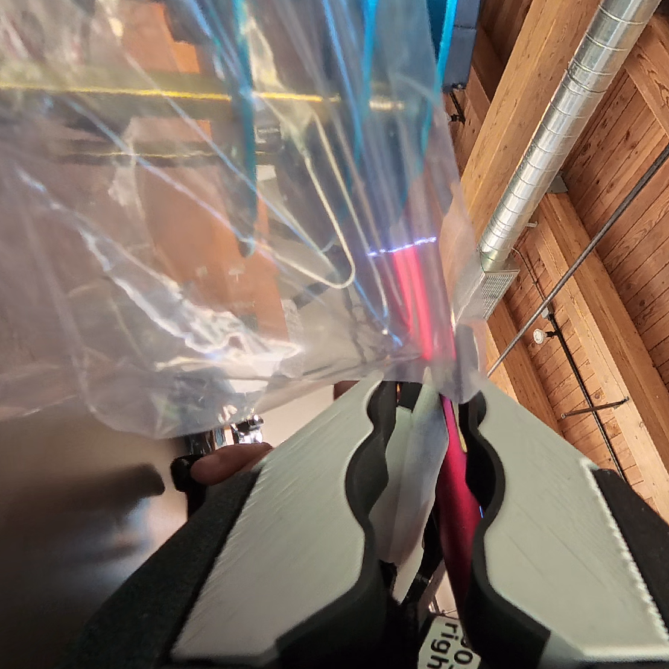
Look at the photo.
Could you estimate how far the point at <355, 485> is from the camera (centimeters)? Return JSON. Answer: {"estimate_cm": 9.1}
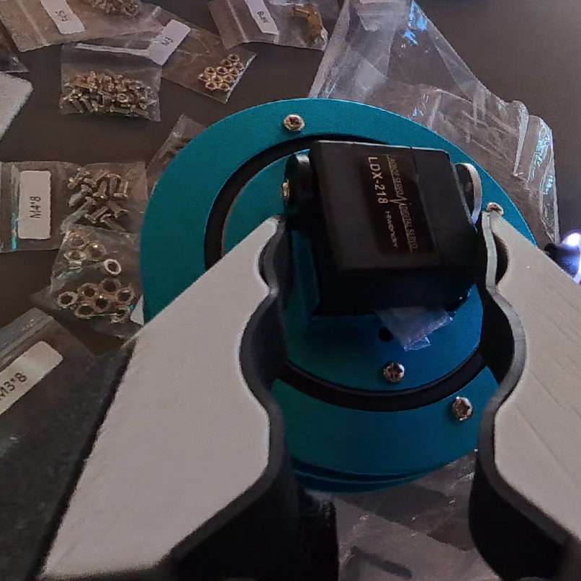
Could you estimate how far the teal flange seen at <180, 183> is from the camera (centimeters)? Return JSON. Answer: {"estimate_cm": 16.3}
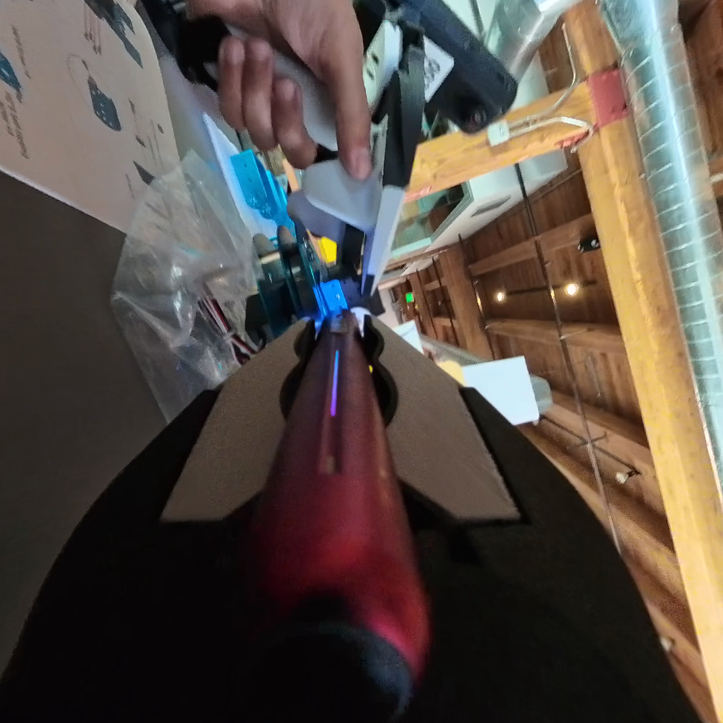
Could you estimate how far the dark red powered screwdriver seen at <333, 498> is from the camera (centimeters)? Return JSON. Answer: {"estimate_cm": 5.0}
